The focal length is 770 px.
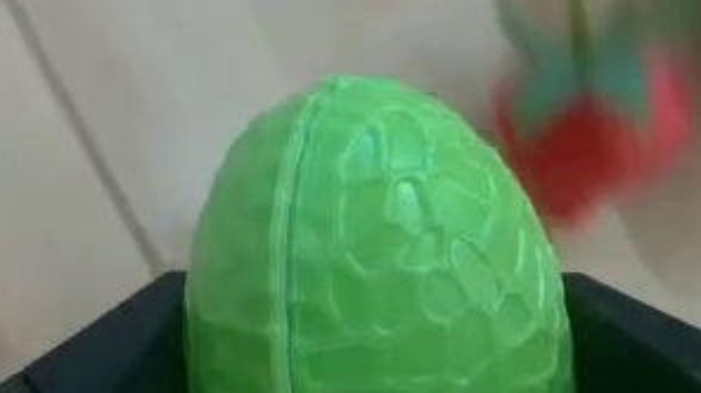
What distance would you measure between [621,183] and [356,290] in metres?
0.072

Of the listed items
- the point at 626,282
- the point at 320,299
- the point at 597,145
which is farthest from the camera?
the point at 626,282

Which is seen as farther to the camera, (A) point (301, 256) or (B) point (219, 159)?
(B) point (219, 159)

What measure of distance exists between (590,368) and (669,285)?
70 millimetres

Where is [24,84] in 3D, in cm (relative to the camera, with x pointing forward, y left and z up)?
(15.6, 6.8, 2.3)

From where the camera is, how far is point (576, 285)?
102mm

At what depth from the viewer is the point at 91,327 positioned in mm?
84

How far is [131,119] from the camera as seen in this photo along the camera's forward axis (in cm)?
15.6

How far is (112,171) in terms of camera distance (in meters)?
0.156

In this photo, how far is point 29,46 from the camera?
0.512ft

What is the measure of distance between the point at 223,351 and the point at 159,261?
76 mm

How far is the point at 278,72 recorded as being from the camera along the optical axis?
6.12 inches

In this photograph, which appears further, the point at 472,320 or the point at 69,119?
the point at 69,119

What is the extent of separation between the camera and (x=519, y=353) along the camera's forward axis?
0.085m

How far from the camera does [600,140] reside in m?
0.127

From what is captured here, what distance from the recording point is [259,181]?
86 mm

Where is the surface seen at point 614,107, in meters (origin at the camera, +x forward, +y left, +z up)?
(0.125, -0.042, 0.014)

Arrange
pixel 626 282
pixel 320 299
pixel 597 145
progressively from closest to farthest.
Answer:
1. pixel 320 299
2. pixel 597 145
3. pixel 626 282

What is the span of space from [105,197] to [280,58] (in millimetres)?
46

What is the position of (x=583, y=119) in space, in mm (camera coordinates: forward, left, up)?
(126, -38, 13)

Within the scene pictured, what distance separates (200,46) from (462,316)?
0.096 metres
